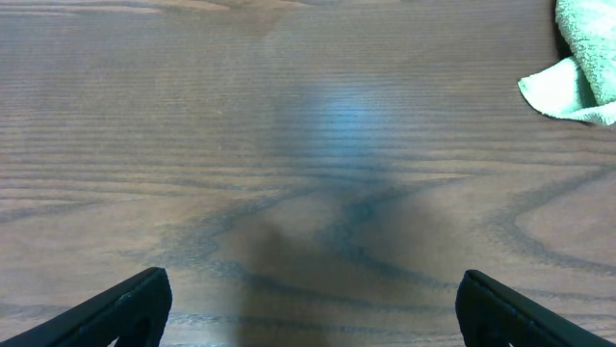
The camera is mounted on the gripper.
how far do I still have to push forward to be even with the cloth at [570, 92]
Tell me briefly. Close to 0.178 meters.
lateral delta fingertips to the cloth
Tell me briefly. Best guess: 0.206 meters to the right.
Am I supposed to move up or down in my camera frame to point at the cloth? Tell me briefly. Up.
